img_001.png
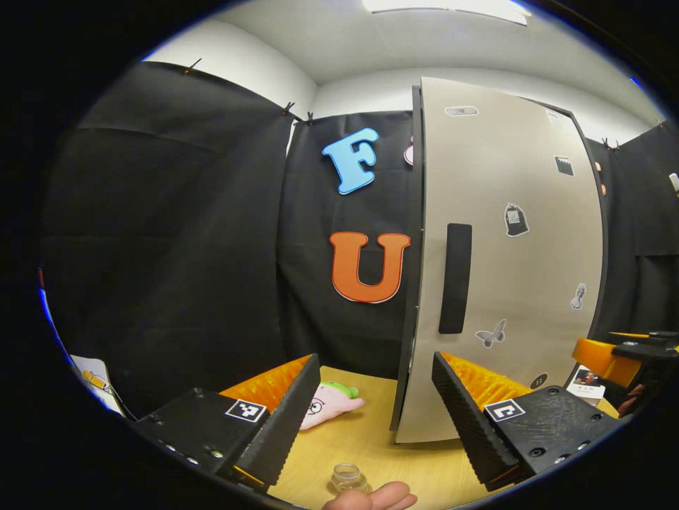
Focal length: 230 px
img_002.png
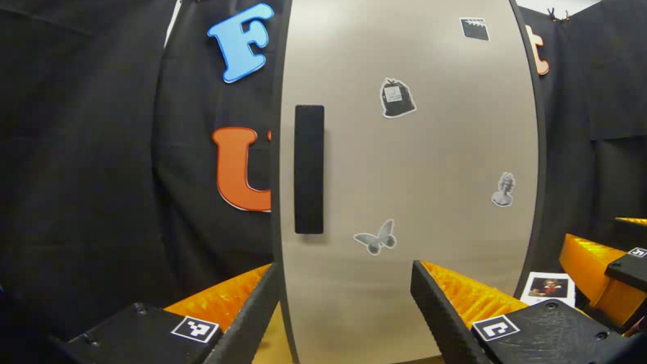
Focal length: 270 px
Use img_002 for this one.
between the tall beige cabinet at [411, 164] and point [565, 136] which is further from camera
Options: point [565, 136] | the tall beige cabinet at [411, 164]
point [565, 136]

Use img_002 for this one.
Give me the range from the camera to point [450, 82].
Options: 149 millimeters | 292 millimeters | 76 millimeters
292 millimeters

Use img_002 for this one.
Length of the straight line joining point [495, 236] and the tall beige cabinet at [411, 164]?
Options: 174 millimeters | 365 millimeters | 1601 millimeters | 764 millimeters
174 millimeters

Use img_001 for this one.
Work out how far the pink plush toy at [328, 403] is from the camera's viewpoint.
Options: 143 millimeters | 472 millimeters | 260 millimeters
472 millimeters

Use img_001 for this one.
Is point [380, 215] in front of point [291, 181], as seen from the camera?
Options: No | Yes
Yes

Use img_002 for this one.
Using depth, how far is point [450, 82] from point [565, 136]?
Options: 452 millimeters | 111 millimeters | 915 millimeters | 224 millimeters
915 millimeters

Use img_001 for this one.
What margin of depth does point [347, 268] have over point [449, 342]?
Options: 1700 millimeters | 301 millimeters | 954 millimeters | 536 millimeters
536 millimeters

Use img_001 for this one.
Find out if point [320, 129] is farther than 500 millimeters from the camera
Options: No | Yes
Yes

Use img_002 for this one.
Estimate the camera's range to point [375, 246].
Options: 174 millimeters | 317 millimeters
317 millimeters

